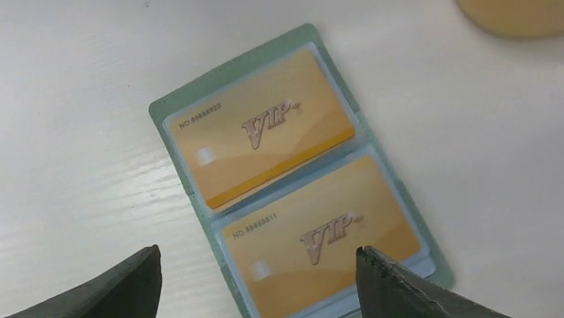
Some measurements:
Along the gripper's pointing direction, would the orange-tan card at (273, 121) lie beyond a 4.7 cm advance? yes
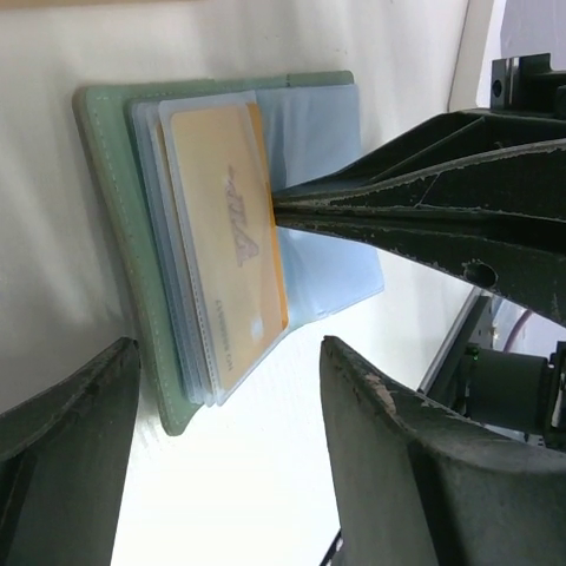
Along the gripper's pointing direction, would the gold VIP card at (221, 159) lie beyond a 2.8 cm advance? yes
